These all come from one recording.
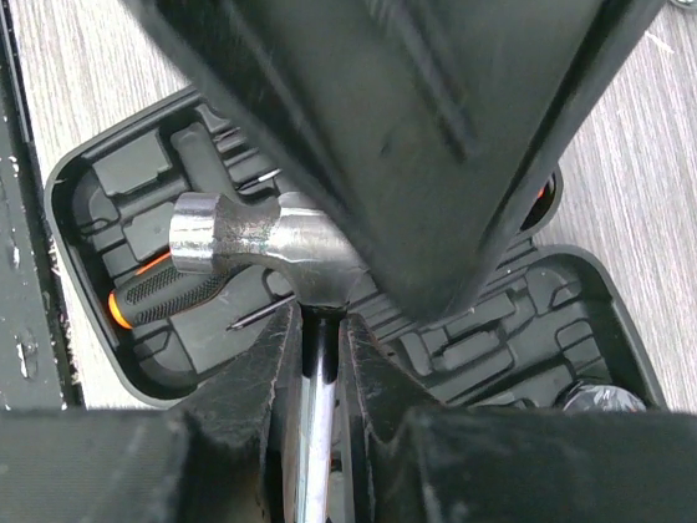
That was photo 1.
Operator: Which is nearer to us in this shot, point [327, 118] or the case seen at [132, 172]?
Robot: Pretty sure it's point [327, 118].
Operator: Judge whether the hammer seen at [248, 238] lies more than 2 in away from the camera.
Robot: yep
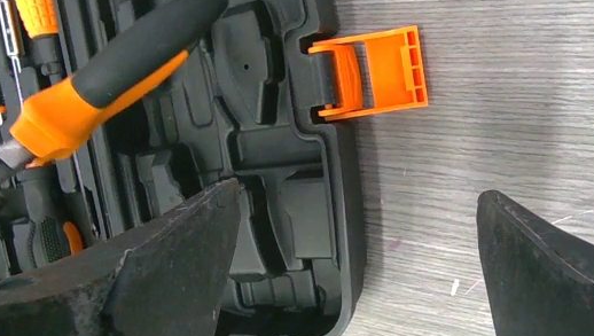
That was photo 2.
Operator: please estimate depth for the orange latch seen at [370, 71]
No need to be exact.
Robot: 9 in.
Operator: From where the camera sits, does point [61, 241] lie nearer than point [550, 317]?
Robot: nope
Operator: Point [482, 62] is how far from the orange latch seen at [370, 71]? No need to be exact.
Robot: About 2 in.
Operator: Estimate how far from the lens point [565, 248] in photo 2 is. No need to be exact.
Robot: Depth: 4 in.
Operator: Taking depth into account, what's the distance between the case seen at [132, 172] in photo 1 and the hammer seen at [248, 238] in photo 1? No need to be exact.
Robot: Just about 7 in.
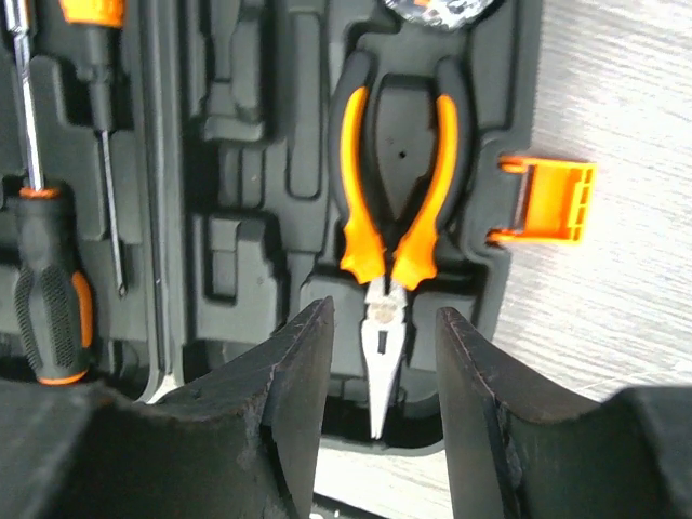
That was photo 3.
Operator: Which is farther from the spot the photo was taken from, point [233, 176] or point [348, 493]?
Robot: point [348, 493]
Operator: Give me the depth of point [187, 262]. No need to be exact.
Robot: Its depth is about 9 in.
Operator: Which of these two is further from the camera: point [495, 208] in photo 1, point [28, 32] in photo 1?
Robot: I'd go with point [28, 32] in photo 1.
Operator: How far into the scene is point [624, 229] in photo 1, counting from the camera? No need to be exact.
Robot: About 13 in.
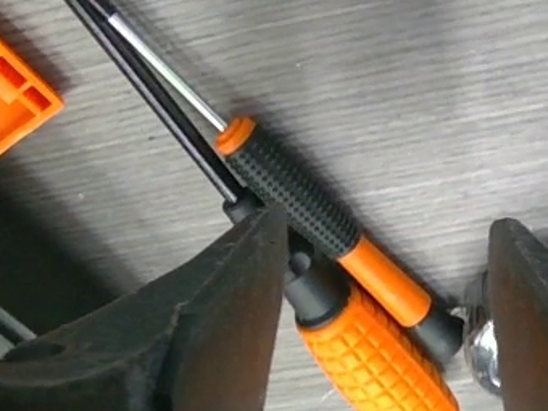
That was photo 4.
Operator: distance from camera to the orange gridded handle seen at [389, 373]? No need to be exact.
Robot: 8 in.
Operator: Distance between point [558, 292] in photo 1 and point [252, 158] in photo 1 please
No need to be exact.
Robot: approx 7 in
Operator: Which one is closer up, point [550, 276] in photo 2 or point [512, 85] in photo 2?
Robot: I'd say point [550, 276] in photo 2.
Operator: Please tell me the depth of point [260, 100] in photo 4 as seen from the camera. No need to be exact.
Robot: Looks like 7 in.
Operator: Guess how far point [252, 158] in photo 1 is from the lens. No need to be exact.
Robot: The camera is 11 in from point [252, 158] in photo 1.
